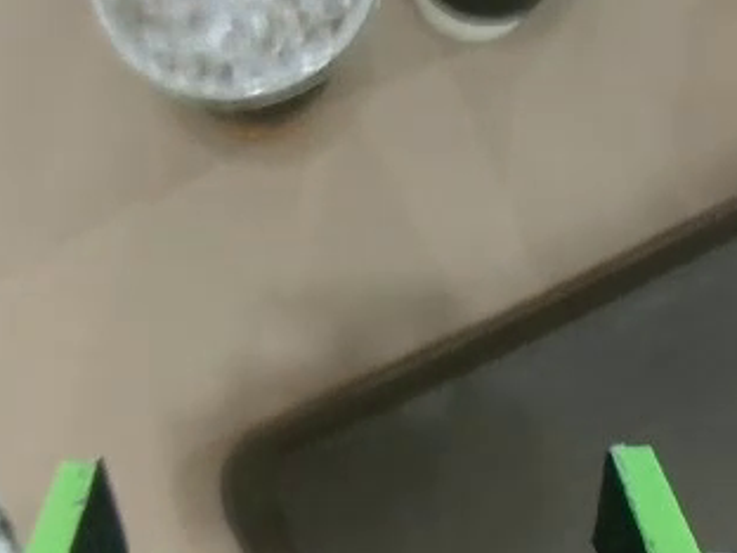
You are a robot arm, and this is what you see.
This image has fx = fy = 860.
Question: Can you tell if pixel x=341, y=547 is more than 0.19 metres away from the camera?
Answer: yes

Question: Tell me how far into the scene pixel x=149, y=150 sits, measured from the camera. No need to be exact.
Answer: Looks like 0.39 metres.

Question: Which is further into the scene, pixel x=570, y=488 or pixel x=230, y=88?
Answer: Pixel x=570, y=488 is deeper.

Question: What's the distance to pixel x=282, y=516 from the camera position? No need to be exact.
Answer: Approximately 0.38 metres.

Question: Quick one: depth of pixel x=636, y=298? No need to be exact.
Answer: Pixel x=636, y=298 sits about 0.39 metres away.

